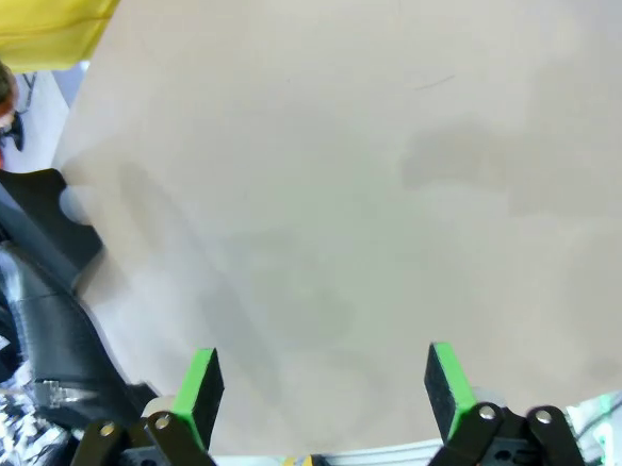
- Is the point at <43, 123> farther from the camera than the point at <437, 218>, or is it the other way around?
- My answer is the point at <43, 123>.
- What is the depth value of the point at <254, 26>? Use mm.
- Close to 284 millimetres.
- Tell me the distance between the camera and the point at <48, 165>. Use mm.
- About 2364 millimetres.
- How far back from the lens is the point at <109, 393>? Use mm.
- That's 298 millimetres.
- Is the point at <584, 305> nearer than 140 millimetres to the camera or not?
- Nope
- Checking: how far is the point at <85, 196> from my camera right now? Use mm.
- It's about 504 millimetres away.
